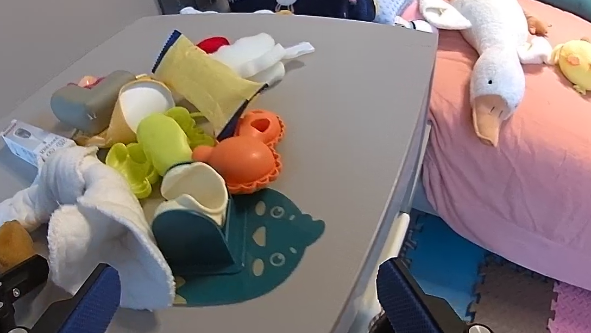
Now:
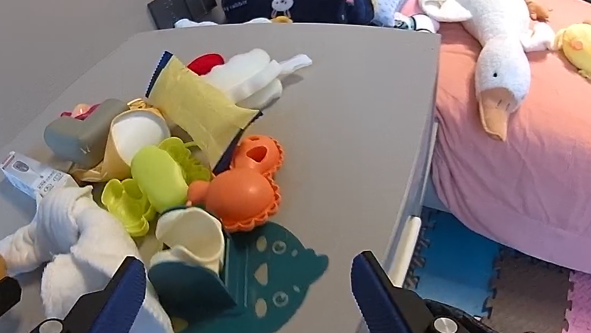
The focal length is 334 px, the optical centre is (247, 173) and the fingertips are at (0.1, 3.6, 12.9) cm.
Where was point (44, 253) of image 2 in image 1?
[47, 210]
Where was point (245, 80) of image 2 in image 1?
[250, 60]
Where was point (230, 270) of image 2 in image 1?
[230, 229]
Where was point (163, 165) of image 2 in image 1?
[169, 129]
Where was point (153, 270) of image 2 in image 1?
[158, 220]
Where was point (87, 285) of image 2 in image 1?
[92, 233]
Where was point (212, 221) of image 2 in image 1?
[216, 177]
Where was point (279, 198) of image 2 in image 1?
[280, 166]
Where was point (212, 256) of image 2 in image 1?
[217, 208]
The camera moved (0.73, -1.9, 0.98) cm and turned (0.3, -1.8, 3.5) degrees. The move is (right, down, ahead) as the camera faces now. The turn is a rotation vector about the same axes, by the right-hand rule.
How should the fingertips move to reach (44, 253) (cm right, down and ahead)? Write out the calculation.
Same point in image 1: (47, 210)
Lens distortion: too large to triangulate
Depth ≈ 19.7 cm
Right of the camera ≈ -14.1 cm
Down from the camera ≈ 5.6 cm
Offset = (right, down, depth) - fingertips = (-14.1, 5.6, 19.7) - (0.1, 3.6, 12.9) = (-14.2, 2.0, 6.8) cm
Is that point where the fingertips would close? no
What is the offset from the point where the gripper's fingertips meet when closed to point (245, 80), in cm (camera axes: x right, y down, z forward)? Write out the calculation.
Same point in image 1: (250, 60)
Lens distortion: too large to triangulate
Depth ≈ 25.8 cm
Right of the camera = (x - centre x) × depth / focal length = (245 - 247) × 25.8 / 334 = -0.2 cm
Down from the camera = (y - centre y) × depth / focal length = (80 - 173) × 25.8 / 334 = -7.2 cm
Offset = (right, down, depth) - fingertips = (-0.2, -7.2, 25.8) - (0.1, 3.6, 12.9) = (-0.3, -10.8, 12.9) cm
Is that point where the fingertips would close? no
